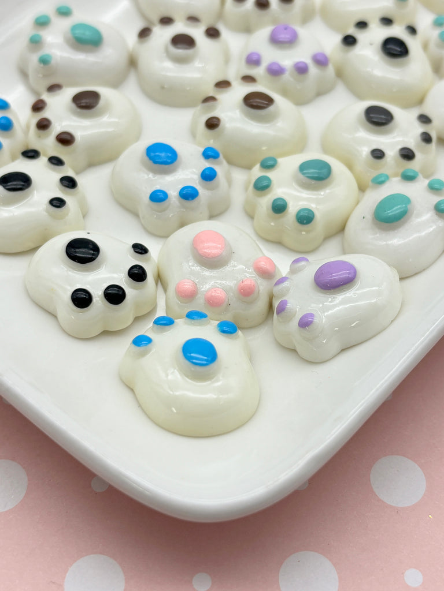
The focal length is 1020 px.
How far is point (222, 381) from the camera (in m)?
0.159
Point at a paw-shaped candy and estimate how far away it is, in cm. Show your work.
Position in the image: (192, 375)
Edges: (130, 344), (256, 407)
Size in the image = √((256 − 130)² + (407 − 344)²) = 141 px
Real size ≈ 2.2 cm
Distance = focal length × real size ÷ size in the image = 1020 × 2.2 ÷ 141 = 15.9 cm
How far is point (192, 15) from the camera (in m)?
0.213
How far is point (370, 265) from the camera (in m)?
0.170
